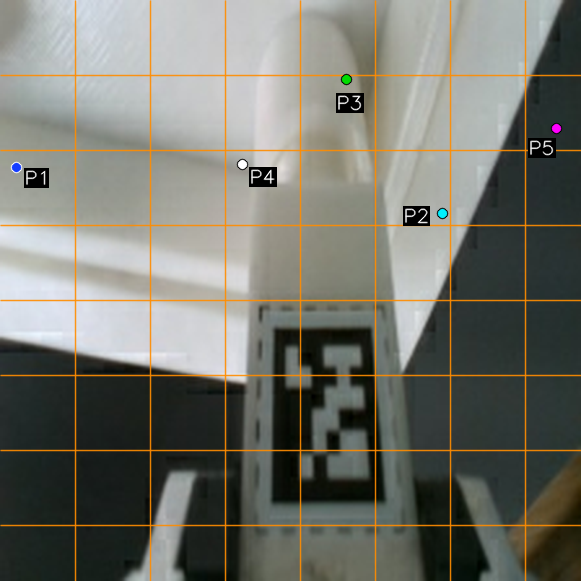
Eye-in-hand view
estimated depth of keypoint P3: 0.116 m
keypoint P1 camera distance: 0.120 m
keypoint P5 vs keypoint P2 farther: keypoint P5
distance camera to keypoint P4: 0.141 m
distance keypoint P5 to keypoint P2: 0.056 m
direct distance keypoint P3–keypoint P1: 0.097 m
